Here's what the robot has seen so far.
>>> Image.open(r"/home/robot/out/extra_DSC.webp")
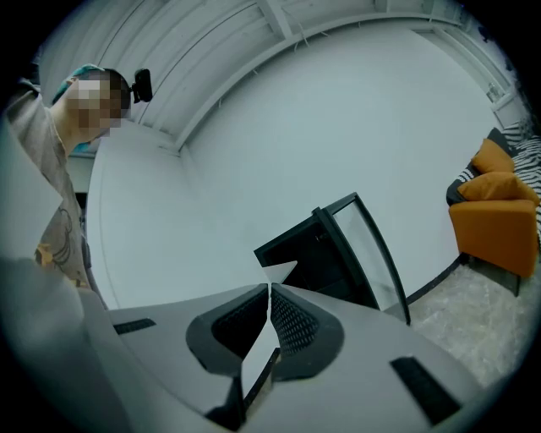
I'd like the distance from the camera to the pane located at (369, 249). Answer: 67.2 centimeters
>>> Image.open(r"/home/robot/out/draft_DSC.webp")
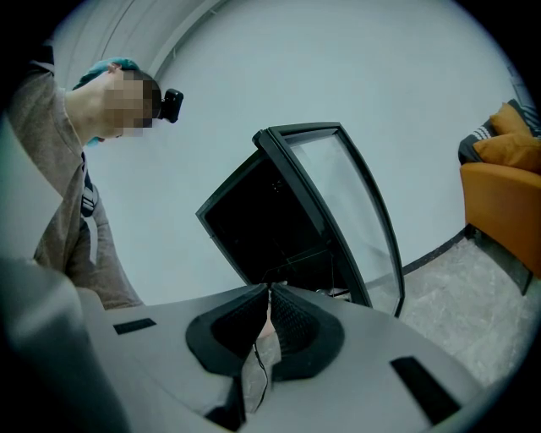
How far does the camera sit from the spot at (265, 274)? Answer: 54.6 centimeters
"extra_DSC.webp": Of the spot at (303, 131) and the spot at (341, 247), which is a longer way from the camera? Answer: the spot at (303, 131)
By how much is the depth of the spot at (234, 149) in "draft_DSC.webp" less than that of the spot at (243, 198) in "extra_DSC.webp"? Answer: 36.5 centimeters
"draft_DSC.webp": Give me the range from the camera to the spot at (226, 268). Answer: 94.0 centimeters
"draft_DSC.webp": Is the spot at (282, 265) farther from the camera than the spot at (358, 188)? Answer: yes
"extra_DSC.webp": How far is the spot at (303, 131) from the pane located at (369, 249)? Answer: 97.9 centimeters
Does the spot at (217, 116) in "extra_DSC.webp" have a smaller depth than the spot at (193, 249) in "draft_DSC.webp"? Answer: no
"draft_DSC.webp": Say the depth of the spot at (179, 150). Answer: 82.2 centimeters
